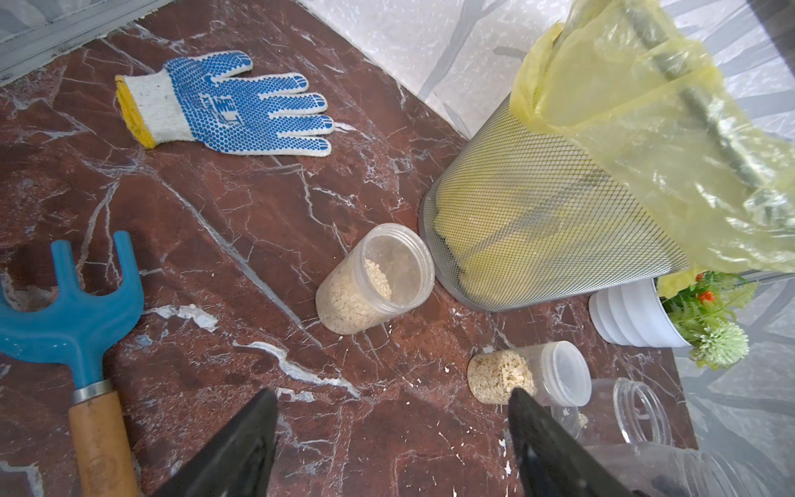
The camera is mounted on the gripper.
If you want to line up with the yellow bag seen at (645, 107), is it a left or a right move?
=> Right
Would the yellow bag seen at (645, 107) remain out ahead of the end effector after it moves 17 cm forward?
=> No
